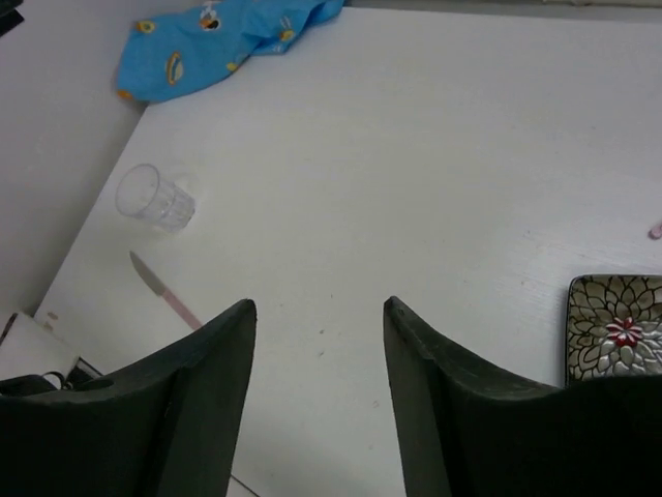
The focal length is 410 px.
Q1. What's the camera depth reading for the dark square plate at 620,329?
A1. 39.1 centimeters

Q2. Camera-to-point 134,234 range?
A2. 69.1 centimeters

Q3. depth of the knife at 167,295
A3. 62.6 centimeters

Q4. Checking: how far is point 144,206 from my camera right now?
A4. 59.4 centimeters

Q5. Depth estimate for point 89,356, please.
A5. 65.1 centimeters

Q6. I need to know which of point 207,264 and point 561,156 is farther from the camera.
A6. Point 207,264

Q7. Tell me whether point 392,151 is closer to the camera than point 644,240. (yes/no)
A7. No

